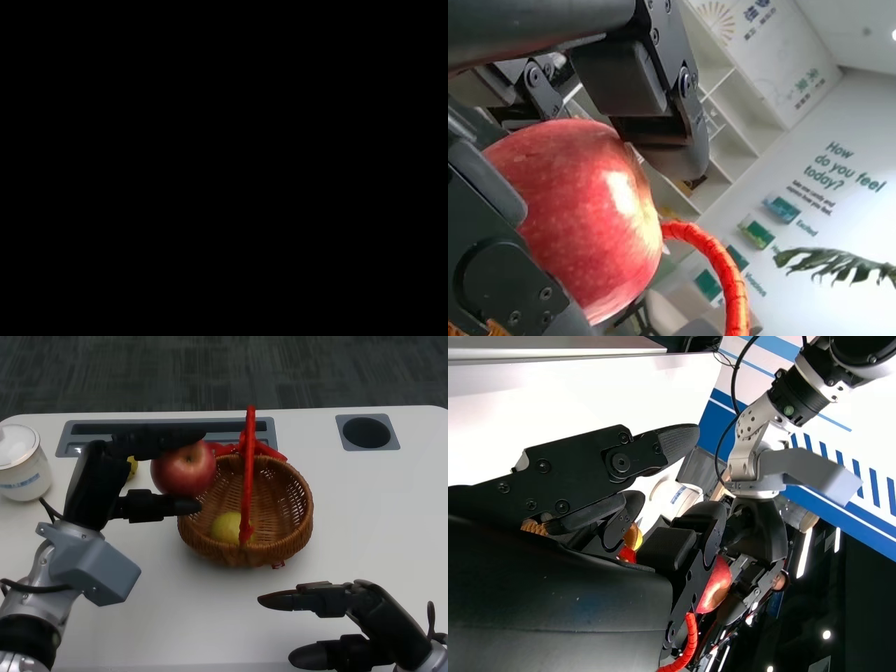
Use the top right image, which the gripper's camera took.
### Length of the straight line joining the spot at [853, 122] and the apple at [583, 213]?
Approx. 3.94m

### What distance separates the spot at [889, 321] from the spot at [764, 101]?
Approx. 1.97m

### Which is more close to camera, the apple at [583, 213] or the spot at [764, 101]?
The apple at [583, 213]

